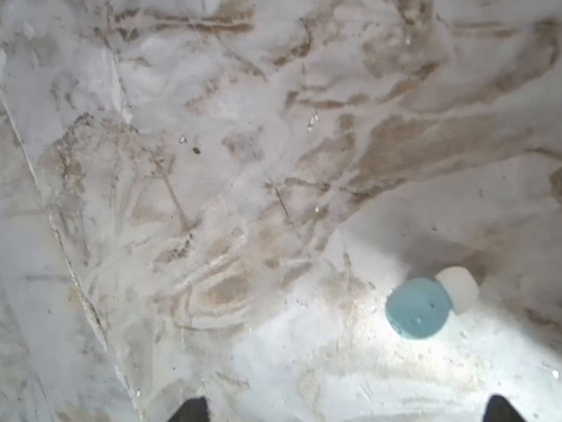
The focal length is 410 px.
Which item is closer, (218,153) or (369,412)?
(369,412)

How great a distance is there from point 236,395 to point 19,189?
0.181 m

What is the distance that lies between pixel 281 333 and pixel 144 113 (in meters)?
0.106

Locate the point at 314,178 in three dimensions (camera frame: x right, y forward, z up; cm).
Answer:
(1.3, 14.1, 1.1)

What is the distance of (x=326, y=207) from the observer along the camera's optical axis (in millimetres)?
140

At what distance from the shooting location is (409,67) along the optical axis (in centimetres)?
11.4

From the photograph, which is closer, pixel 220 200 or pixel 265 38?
pixel 265 38

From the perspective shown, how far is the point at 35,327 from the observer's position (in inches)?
11.18

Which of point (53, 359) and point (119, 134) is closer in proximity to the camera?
point (119, 134)

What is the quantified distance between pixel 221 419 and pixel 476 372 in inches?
4.63

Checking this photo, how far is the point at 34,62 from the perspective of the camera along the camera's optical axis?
238 mm

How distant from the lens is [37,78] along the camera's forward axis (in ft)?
0.785

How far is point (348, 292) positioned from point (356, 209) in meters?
0.027

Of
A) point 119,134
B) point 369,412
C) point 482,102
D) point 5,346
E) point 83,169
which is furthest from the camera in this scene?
point 5,346

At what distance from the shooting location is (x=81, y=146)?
22.3 centimetres

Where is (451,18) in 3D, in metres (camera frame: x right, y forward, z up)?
(0.047, 0.104, 0.050)

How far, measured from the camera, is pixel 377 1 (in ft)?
0.383

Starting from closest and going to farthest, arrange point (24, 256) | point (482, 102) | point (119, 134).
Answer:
point (482, 102)
point (119, 134)
point (24, 256)

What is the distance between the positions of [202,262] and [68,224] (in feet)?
0.332

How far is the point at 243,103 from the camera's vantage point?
0.507 feet

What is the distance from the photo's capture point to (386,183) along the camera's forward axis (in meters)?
0.125

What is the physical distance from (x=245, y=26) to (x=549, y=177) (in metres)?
0.111

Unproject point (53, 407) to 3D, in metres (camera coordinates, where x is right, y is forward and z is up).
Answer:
(-0.136, 0.288, -0.112)
